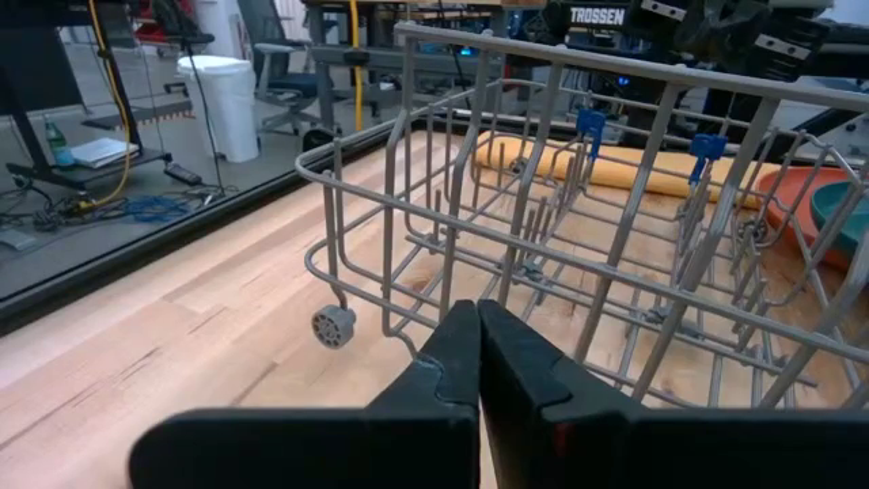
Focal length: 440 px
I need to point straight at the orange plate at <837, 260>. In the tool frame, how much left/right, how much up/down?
314 millimeters right and 74 millimeters down
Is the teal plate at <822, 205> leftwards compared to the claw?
no
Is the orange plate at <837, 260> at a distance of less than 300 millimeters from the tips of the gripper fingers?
no
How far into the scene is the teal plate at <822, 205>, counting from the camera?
around 389 millimeters
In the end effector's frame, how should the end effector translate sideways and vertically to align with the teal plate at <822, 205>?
332 millimeters right and 41 millimeters down
